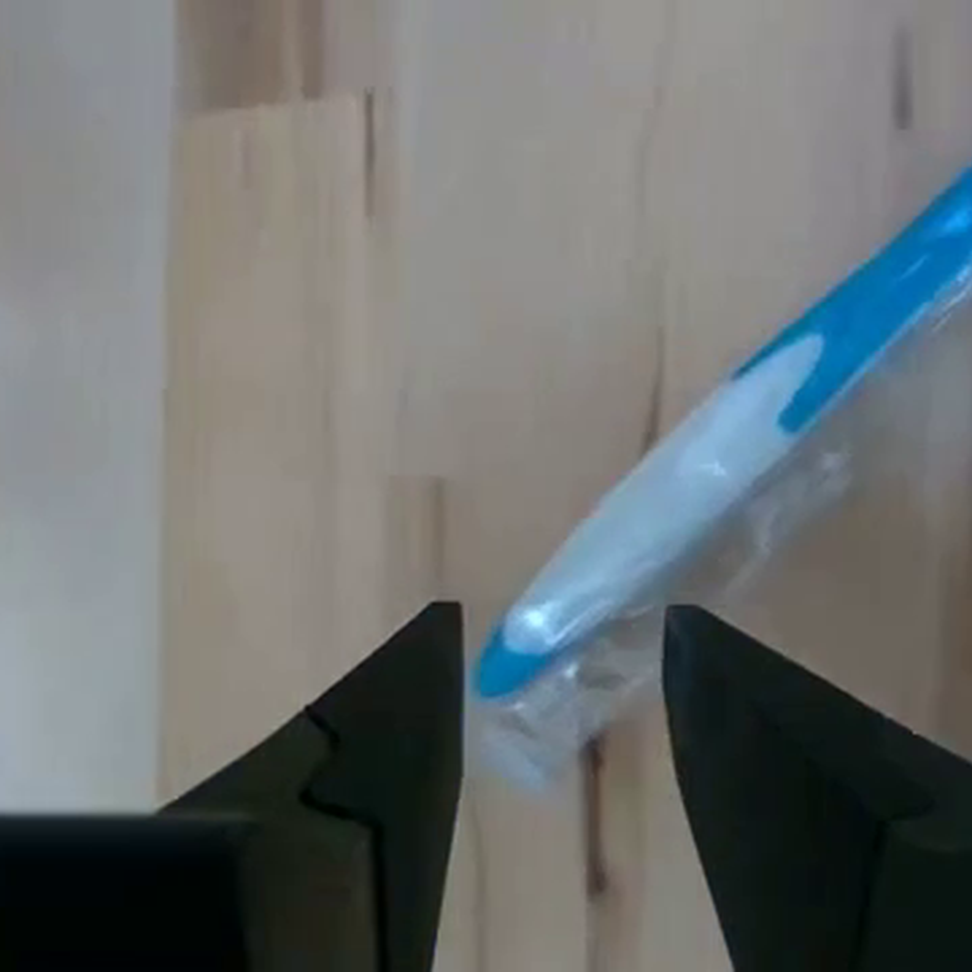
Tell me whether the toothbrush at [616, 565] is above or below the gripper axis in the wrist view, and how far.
up 1mm
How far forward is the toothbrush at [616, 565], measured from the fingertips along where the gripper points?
about 19mm
